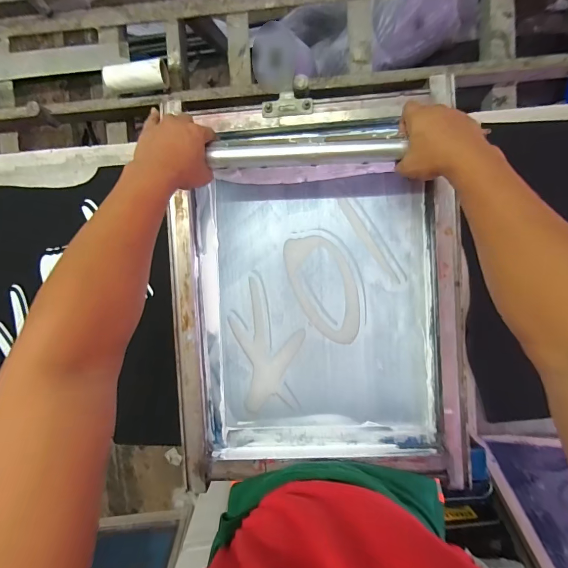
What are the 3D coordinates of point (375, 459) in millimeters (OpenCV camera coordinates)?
(157, 301, 543)

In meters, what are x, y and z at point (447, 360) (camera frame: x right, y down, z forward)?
(0.270, 0.127, 0.523)

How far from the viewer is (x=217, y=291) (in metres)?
0.568

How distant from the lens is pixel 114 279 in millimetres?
285

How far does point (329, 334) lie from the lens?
1.825ft

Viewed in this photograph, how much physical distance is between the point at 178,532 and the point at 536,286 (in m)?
1.658

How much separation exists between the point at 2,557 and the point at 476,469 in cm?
147.1

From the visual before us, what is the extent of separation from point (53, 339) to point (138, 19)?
24.73 inches

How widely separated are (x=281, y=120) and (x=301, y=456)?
1.899 feet

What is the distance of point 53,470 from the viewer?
192 millimetres

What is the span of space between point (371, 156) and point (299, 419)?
0.449 metres

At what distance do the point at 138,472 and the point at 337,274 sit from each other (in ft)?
4.866

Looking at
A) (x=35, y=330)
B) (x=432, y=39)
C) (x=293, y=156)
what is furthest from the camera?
(x=432, y=39)

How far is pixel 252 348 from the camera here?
1.861 feet

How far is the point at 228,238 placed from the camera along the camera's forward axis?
1.845 ft

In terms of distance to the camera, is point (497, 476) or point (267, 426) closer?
point (267, 426)

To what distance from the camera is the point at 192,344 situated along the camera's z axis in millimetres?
549

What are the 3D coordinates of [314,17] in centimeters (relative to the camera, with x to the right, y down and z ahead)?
(11.6, -102.0, 121.4)

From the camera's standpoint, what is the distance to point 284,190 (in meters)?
0.551

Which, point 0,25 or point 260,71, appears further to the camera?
point 260,71

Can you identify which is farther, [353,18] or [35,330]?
[353,18]

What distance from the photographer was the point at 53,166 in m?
0.585

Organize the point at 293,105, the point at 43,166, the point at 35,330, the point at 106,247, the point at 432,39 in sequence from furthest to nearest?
the point at 432,39 → the point at 43,166 → the point at 293,105 → the point at 106,247 → the point at 35,330
